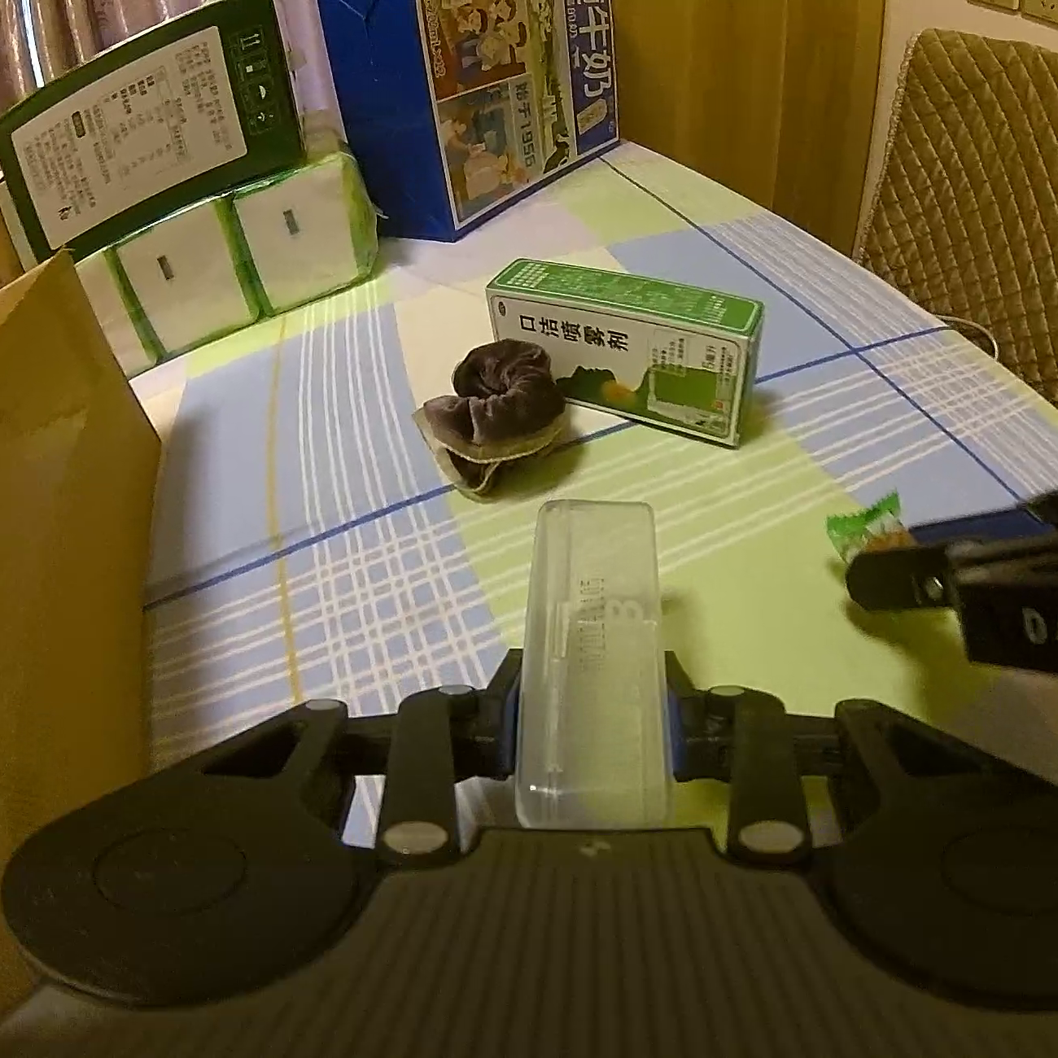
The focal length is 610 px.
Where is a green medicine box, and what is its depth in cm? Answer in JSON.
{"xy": [627, 349], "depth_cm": 23.8}
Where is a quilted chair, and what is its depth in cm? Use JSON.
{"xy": [1026, 203], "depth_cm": 51.6}
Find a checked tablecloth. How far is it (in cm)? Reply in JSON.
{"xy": [350, 587], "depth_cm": 21.7}
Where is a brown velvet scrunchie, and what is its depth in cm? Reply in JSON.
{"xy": [496, 406], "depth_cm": 22.0}
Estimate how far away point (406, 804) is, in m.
0.066
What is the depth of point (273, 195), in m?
0.303
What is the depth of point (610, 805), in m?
0.103
